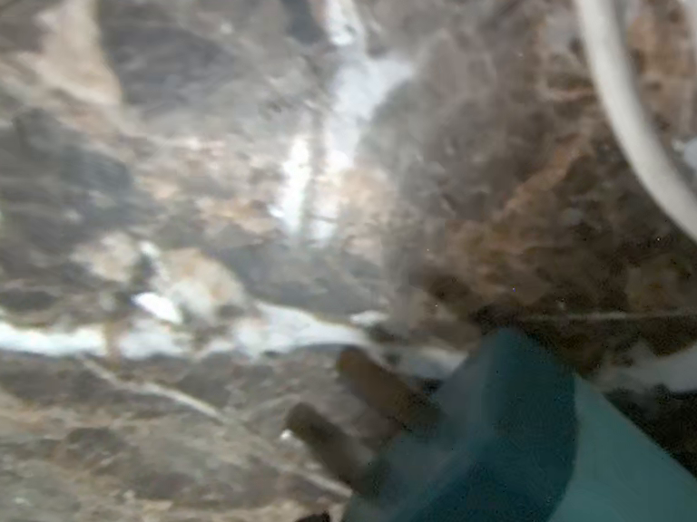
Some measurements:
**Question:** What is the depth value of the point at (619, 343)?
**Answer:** 8.7 centimeters

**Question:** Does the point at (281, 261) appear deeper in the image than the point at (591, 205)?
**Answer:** yes

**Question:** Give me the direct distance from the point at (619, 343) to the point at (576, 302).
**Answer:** 0.9 centimeters

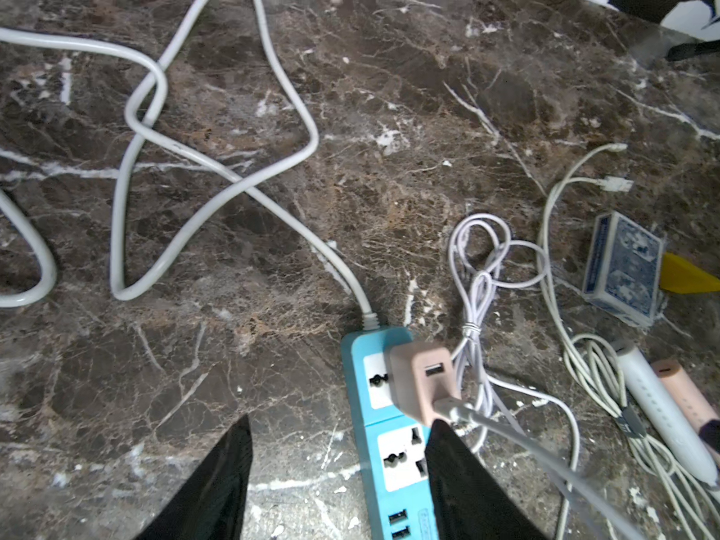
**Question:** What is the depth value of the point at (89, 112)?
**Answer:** 21.2 centimeters

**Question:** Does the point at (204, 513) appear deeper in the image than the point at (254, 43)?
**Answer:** no

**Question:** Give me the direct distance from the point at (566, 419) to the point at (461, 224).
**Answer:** 19.0 centimeters

